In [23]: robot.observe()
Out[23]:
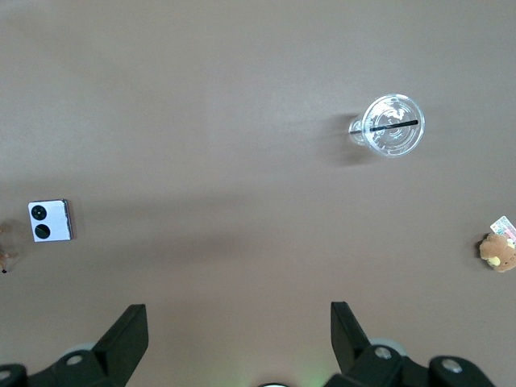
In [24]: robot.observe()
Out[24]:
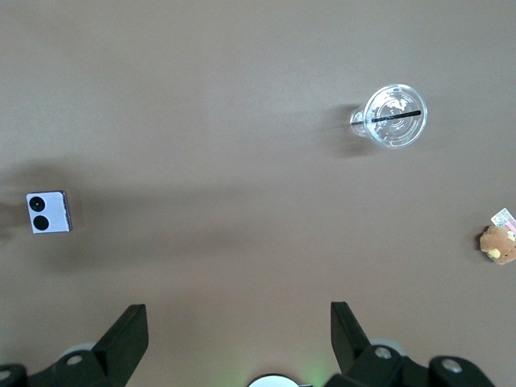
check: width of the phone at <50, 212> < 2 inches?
No

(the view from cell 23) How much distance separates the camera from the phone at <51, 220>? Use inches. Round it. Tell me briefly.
From where the picture was taken, the phone at <51, 220> is about 25 inches away.

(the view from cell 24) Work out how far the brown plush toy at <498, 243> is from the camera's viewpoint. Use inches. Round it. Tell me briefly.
Looking through the camera, the brown plush toy at <498, 243> is about 25 inches away.

